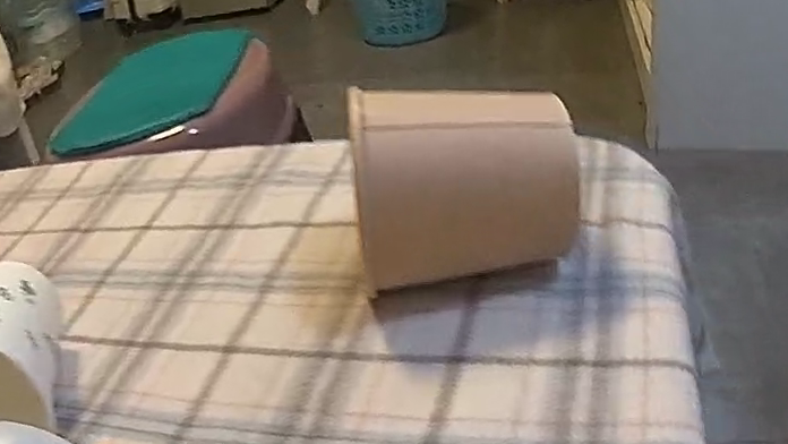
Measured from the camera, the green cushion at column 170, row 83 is 68.7 centimetres away.
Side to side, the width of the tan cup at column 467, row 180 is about 8.6 centimetres.
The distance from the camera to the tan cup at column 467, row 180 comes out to 26.4 centimetres.
